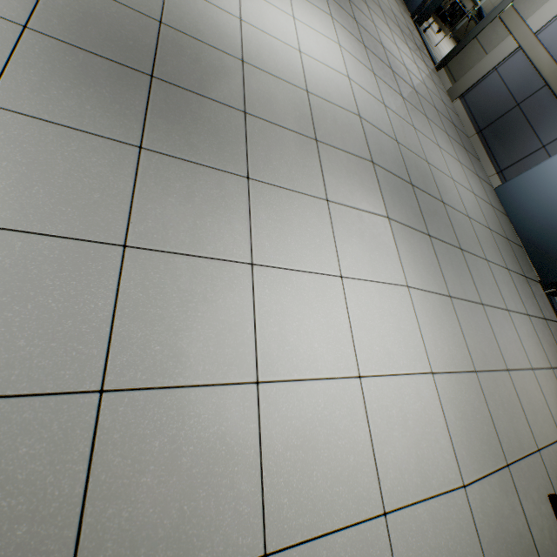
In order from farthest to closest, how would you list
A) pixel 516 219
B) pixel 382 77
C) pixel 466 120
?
1. pixel 466 120
2. pixel 516 219
3. pixel 382 77

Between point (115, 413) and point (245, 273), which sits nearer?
point (115, 413)

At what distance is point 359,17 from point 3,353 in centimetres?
473

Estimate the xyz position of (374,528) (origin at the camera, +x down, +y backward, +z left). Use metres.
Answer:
(0.93, -1.04, -0.36)

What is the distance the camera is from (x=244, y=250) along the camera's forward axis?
1.26 metres

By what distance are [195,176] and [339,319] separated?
0.97 metres

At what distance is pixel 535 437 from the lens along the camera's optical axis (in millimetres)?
1865

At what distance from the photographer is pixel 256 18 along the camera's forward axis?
2150 millimetres

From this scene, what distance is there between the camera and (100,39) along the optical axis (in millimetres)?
1371

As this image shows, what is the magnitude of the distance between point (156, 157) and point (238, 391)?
1062mm

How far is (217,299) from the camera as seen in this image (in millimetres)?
1112

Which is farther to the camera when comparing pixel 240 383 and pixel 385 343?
pixel 385 343

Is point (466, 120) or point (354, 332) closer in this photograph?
point (354, 332)

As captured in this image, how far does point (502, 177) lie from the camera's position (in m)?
3.99

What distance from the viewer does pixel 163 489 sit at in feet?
2.66

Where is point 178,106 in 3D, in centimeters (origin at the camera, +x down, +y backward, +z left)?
(-88, -143, 51)

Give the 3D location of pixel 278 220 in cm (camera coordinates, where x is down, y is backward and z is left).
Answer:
(-30, -143, 0)

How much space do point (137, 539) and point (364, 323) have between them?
1153mm

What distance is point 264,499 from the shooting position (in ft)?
3.00

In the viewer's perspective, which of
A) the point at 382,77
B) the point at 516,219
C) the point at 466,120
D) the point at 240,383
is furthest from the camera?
the point at 466,120

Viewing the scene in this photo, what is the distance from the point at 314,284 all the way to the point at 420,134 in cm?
270

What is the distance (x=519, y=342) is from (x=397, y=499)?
6.57 ft

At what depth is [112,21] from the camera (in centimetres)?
146
